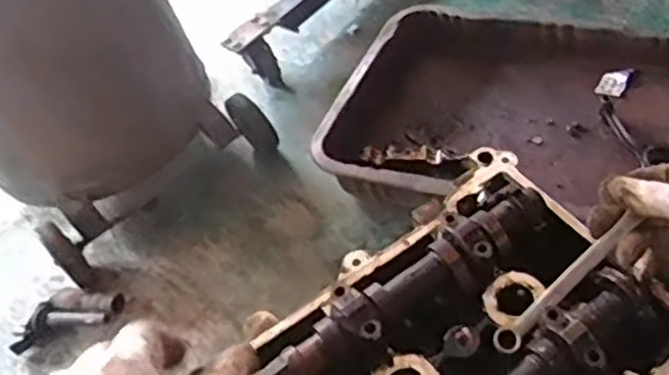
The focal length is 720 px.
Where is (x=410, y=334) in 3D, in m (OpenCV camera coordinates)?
(0.053, 0.096, 0.490)

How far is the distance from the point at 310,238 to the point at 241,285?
131 millimetres

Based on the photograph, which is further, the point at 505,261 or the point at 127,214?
the point at 127,214

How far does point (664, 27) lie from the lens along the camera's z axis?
4.158 ft

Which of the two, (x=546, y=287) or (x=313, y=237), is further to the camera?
(x=313, y=237)

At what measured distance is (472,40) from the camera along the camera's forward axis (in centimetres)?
140.7

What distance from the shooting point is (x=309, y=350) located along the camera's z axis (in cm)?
44.6

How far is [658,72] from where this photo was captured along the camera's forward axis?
1.244 meters

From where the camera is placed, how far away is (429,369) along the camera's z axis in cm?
44.2

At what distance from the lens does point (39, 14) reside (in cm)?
112.7

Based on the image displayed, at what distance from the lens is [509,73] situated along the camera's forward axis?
1.368 m

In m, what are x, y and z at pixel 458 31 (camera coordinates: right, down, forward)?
(0.249, -0.314, 1.405)

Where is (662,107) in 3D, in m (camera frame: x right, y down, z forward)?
(0.597, -0.141, 1.220)

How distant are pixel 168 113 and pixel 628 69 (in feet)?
2.720

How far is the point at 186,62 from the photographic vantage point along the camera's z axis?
4.297ft

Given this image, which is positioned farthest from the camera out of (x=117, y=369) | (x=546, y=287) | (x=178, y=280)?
(x=178, y=280)

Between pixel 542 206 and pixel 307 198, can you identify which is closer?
pixel 542 206

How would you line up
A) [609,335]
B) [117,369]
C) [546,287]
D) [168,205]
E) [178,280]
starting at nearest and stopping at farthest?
[117,369] → [609,335] → [546,287] → [178,280] → [168,205]

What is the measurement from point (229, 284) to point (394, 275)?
0.758 m

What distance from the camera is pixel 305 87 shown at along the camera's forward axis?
1490 millimetres

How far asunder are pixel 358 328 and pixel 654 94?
3.315 feet

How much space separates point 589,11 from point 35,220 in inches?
44.20

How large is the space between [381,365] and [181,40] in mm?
975
